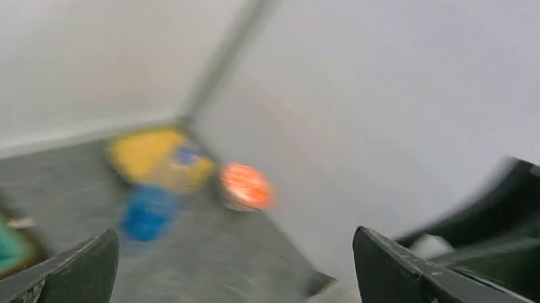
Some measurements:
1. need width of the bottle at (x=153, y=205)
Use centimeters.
5.8 cm
